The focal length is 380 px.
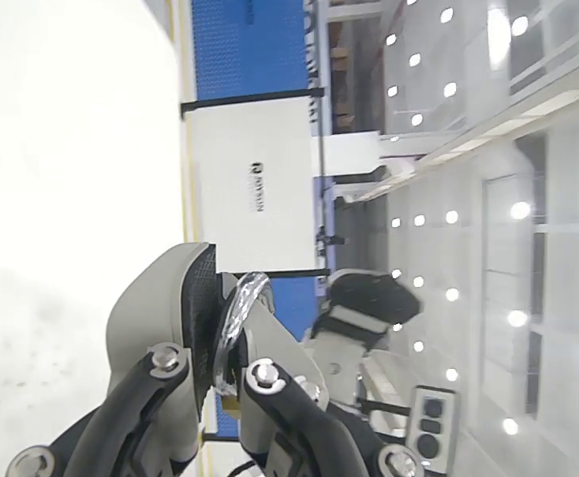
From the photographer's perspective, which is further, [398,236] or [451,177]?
[398,236]

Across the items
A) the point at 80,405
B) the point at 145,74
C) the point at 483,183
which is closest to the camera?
the point at 80,405

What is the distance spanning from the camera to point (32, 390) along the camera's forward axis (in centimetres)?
25.1

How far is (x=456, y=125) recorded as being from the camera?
8.239 meters

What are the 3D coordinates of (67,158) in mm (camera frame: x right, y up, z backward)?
(-201, 75, -323)

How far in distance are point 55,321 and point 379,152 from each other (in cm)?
883.2

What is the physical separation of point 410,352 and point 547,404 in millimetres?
3551

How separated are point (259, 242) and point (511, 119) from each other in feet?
21.128

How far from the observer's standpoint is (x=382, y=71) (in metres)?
9.345

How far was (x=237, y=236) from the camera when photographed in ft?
10.957

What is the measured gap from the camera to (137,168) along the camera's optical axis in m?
0.490

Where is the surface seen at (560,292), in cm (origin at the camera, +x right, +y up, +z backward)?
(459.2, -92.3, -692.5)

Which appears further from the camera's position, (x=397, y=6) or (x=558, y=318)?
(x=397, y=6)

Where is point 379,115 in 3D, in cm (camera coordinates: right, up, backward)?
(205.9, 283.3, -949.7)

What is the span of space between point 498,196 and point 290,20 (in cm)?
666.3

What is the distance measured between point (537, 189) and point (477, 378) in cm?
389.3

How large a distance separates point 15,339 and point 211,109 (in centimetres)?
327.0

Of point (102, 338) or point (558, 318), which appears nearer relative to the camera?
point (102, 338)

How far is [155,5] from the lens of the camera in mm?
2716

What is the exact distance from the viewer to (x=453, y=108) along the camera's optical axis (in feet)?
26.823

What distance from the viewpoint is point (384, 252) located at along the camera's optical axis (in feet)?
34.160

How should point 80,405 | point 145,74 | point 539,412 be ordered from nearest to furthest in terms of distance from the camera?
point 80,405 → point 145,74 → point 539,412

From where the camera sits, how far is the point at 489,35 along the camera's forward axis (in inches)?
283.22
